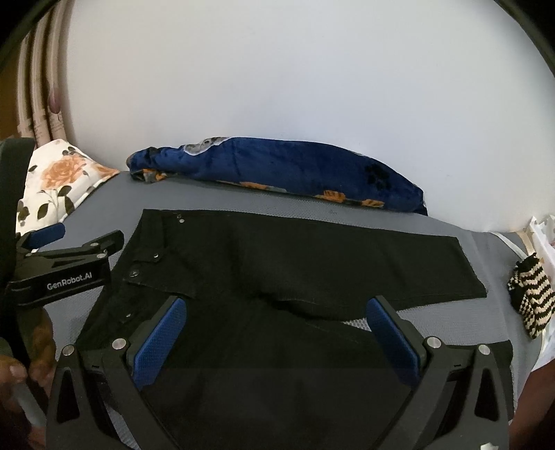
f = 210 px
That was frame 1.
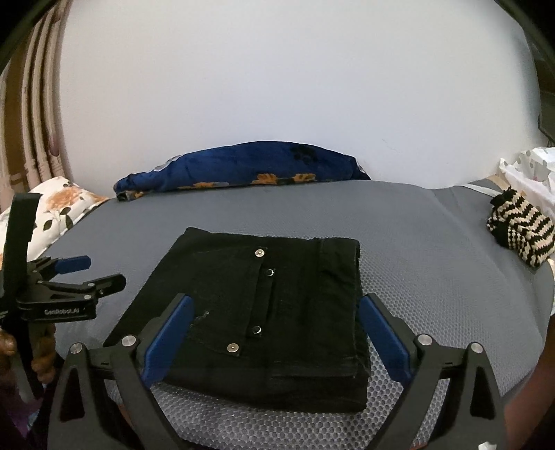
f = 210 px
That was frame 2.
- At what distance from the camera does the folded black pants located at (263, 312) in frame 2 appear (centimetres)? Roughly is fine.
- The folded black pants located at (263, 312) in frame 2 lies at roughly 20cm from the camera.
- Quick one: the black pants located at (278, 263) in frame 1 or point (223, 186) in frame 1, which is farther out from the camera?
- Given point (223, 186) in frame 1 and the black pants located at (278, 263) in frame 1, the farther one from the lens is point (223, 186) in frame 1.
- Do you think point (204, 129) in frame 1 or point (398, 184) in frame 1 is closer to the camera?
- Between point (204, 129) in frame 1 and point (398, 184) in frame 1, the one closer to the camera is point (398, 184) in frame 1.
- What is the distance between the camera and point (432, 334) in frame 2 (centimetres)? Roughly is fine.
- Point (432, 334) in frame 2 sits 19cm from the camera.
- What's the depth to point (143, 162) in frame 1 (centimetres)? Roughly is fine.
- Relative to the camera, point (143, 162) in frame 1 sits at a depth of 50cm.
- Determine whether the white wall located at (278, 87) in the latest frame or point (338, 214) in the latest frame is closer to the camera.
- For the white wall located at (278, 87) in the latest frame versus point (338, 214) in the latest frame, closer to the camera is point (338, 214) in the latest frame.
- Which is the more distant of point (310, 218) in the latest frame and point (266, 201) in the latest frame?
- Ranking point (310, 218) in the latest frame and point (266, 201) in the latest frame by depth, the farther comes out as point (266, 201) in the latest frame.
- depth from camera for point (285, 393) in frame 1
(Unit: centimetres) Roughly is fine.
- From where the picture was taken, point (285, 393) in frame 1 is about 19cm away.
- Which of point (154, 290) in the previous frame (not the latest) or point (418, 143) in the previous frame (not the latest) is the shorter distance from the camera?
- Between point (154, 290) in the previous frame (not the latest) and point (418, 143) in the previous frame (not the latest), the lens is nearest to point (154, 290) in the previous frame (not the latest).
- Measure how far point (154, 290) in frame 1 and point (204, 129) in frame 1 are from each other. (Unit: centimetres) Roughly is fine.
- A string stretched from point (154, 290) in frame 1 to point (204, 129) in frame 1 would measure 46cm.
